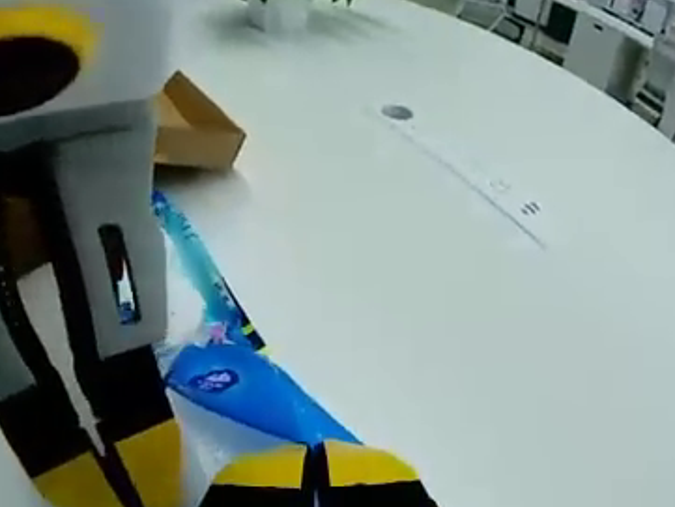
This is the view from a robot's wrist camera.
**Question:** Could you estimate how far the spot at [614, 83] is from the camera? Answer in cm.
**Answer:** It's 221.6 cm away.

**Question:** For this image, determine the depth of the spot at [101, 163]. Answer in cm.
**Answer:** Depth: 9.0 cm.

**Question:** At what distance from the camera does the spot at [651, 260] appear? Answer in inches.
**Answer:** Somewhere near 13.3 in.

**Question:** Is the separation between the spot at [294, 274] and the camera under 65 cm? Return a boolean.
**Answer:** True

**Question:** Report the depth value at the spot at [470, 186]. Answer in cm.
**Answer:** Close to 38.9 cm.

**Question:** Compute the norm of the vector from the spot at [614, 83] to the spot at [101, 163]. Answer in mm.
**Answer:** My estimate is 3276 mm.

